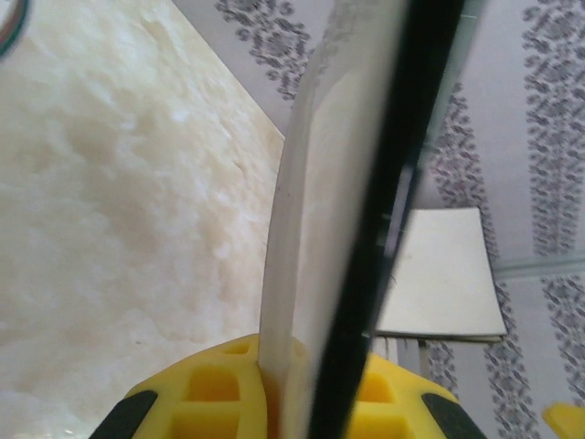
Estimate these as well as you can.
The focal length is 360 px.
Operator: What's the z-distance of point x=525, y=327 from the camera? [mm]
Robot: 753 millimetres.
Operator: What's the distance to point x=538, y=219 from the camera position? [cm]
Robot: 65.7 centimetres.
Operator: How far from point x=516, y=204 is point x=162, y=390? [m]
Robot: 0.710 metres.
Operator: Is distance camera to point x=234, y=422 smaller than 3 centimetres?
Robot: No.
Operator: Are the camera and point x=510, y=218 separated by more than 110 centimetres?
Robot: No.
